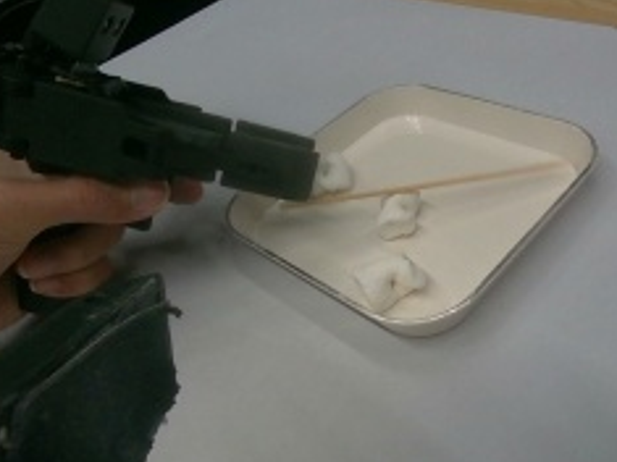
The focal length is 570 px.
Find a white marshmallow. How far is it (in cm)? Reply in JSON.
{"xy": [389, 279], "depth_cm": 24.6}
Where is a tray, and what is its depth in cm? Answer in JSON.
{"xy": [421, 132], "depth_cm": 34.2}
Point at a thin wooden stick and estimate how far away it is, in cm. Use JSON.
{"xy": [515, 171], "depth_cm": 29.6}
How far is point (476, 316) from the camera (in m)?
0.240
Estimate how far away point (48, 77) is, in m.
0.220
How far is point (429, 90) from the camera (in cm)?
34.1
